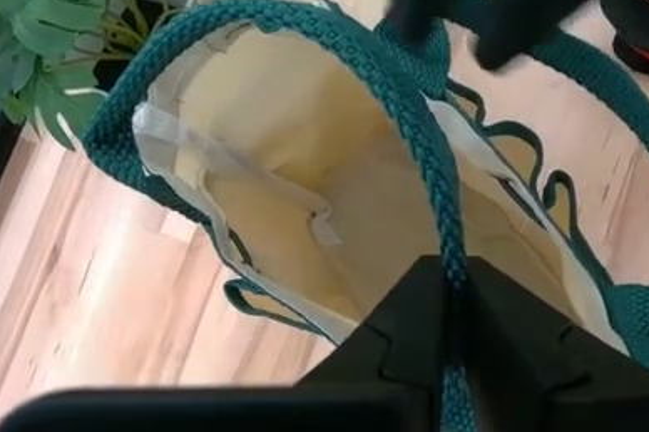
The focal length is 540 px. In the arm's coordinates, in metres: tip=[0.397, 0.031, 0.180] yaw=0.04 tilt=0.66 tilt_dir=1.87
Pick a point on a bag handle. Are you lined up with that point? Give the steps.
Bag handle: at (425, 136)
Where the gripper would land if it went straight down: (493, 324)
Gap right in the image ≈ -0.002 m
Gap up in the image ≈ 0.023 m
Image right, in the arm's axes = (cos(yaw), sin(yaw)) = (cos(0.04), sin(0.04)) = (0.999, 0.040)
Image up, in the arm's axes = (-sin(yaw), cos(yaw)) = (-0.040, 0.999)
Move = gap right × image right + gap up × image up = -0.002 × (0.999, 0.040) + 0.023 × (-0.040, 0.999) = (-0.003, 0.023) m
Target = tip + move = (0.397, 0.031) + (-0.003, 0.023) = (0.394, 0.054) m
Distance to move = √((-0.003)² + 0.023²) = 0.023 m
Lined up (within 0.02 m)? 0.023 ≥ 0.02, so no
